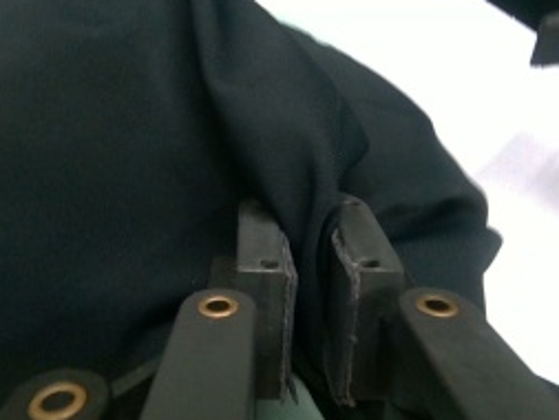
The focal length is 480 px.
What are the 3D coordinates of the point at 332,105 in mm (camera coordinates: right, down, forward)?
(12, -24, 111)

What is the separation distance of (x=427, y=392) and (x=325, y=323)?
0.031 meters

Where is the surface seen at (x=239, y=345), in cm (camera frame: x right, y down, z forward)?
(-0.5, 1.8, 6.3)

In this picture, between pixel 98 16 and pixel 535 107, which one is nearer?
pixel 98 16

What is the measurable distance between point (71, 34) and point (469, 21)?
361 millimetres

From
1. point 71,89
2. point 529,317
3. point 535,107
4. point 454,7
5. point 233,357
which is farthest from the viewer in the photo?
point 454,7

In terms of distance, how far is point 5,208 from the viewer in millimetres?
91

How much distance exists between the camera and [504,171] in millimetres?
298

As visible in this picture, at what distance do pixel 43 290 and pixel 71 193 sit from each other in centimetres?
2.0

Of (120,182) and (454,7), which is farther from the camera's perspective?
(454,7)

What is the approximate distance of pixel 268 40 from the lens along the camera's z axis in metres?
0.102

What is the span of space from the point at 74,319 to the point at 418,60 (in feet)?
0.950

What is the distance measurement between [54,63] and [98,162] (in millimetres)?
21

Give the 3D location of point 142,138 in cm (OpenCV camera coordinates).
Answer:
(-2.8, -1.4, 9.5)

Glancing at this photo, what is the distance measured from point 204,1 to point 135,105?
2.5 cm

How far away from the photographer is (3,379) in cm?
9.4

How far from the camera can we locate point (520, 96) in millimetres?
337

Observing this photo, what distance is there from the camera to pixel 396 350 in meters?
0.072

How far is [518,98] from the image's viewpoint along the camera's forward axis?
1.095 feet

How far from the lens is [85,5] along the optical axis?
3.73 inches

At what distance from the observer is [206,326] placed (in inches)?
2.61

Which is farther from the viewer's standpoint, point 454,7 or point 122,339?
point 454,7

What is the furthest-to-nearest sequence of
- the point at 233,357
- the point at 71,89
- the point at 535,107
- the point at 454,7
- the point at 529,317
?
the point at 454,7
the point at 535,107
the point at 529,317
the point at 71,89
the point at 233,357
